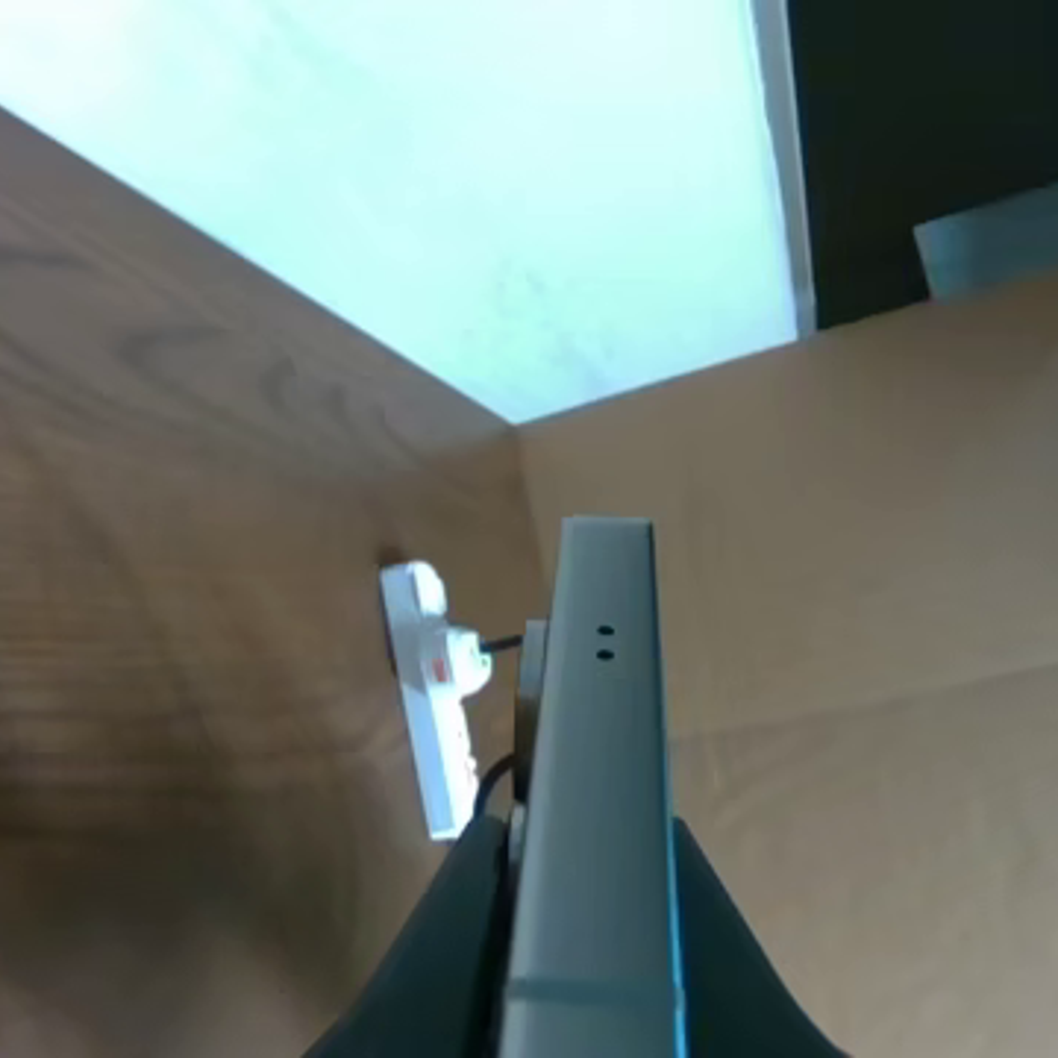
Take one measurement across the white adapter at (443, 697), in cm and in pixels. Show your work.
Actual size ≈ 5.7 cm
Opposite edges: (403, 706), (475, 691)
Size in the image = √((475 - 403)² + (706 - 691)²) = 74 px
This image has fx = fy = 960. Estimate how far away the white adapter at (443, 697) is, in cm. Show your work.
Distance = focal length · actual size / size in the image = 960 · 5.7 / 74 = 73.9 cm
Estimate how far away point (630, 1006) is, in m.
0.066
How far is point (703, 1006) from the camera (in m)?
0.060
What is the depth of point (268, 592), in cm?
58.1
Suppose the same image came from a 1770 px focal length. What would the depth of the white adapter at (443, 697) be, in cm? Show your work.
Distance = focal length · actual size / size in the image = 1770 · 5.7 / 74 = 136.3 cm
